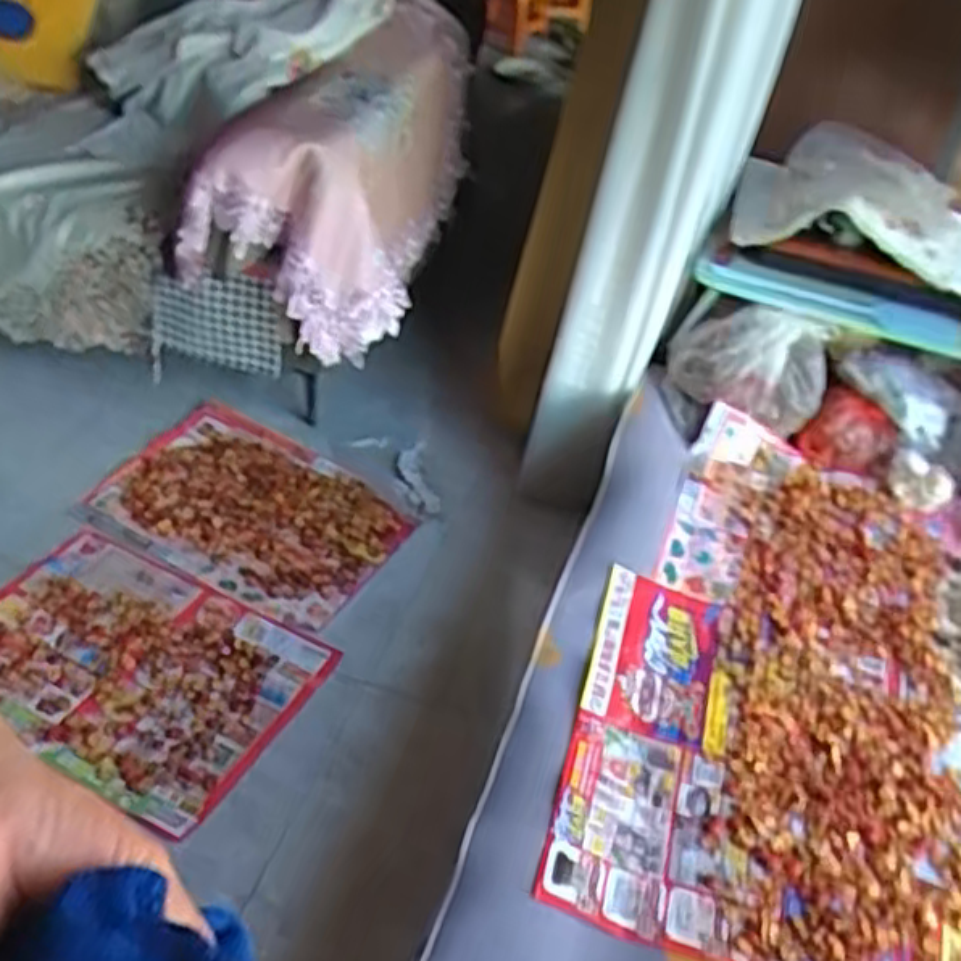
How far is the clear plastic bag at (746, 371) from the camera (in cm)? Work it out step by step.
Opposite edges: (674, 339), (822, 399)
Physical span ≈ 28.4 cm
Span in pixels = √((822 - 674)² + (399 - 339)²) = 160 px
Focal length ≈ 1020 px
Depth = focal length · physical span / span in pixels = 1020 · 28.4 / 160 = 181.1 cm
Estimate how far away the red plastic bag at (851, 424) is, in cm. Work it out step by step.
Opposite edges: (816, 413), (886, 463)
Physical span ≈ 14.8 cm
Span in pixels = √((886 - 816)² + (463 - 413)²) = 86 px
Depth = focal length · physical span / span in pixels = 1020 · 14.8 / 86 = 175.5 cm
